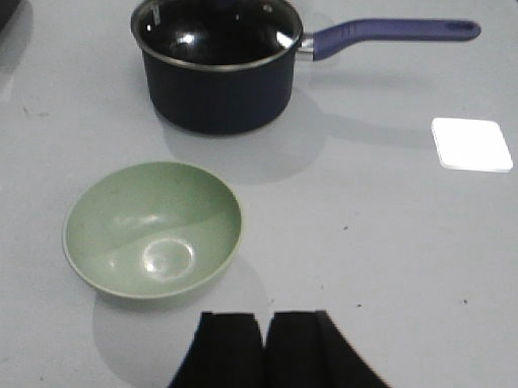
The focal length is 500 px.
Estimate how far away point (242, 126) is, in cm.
53.2
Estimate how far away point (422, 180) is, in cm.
51.0
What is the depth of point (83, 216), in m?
0.413
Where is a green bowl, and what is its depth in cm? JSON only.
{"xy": [152, 231], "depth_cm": 45.6}
